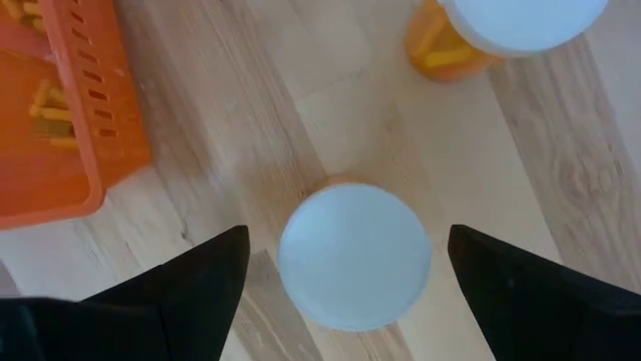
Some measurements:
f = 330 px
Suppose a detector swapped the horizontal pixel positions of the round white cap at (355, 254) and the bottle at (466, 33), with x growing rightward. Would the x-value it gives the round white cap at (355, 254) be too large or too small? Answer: too large
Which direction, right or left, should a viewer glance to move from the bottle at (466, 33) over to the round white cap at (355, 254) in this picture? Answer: left
